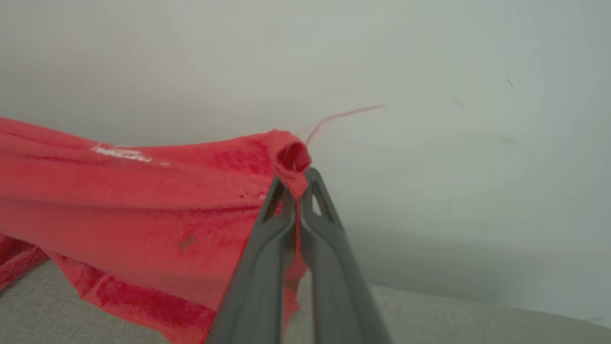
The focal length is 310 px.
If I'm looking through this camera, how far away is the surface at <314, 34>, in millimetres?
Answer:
roughly 212 mm
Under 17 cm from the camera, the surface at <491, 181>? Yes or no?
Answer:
no
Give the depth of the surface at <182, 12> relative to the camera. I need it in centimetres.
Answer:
roughly 20.9 cm
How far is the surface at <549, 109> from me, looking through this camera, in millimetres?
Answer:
roughly 234 mm
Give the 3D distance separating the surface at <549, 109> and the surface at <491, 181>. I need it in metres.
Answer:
roughly 0.082 m
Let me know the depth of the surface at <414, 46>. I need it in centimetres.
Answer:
roughly 21.2 cm
